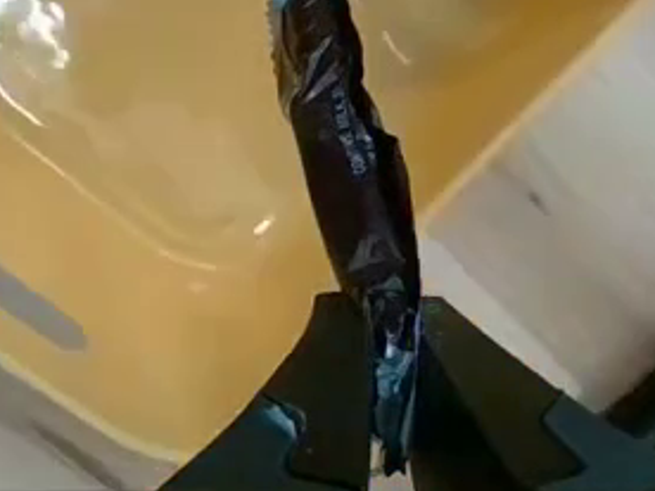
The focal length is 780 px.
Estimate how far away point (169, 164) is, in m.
0.230
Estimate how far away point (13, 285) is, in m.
0.174
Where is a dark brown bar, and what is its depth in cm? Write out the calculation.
Position in the image: (347, 141)
Edge pixels: (319, 220), (409, 195)
Span in pixels = sqrt((409 - 319)^2 + (220 - 195)^2) = 93 px
Real span: about 1.3 cm
Distance = focal length * real span / span in pixels = 780 * 1.3 / 93 = 10.9 cm
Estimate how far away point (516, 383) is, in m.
0.078
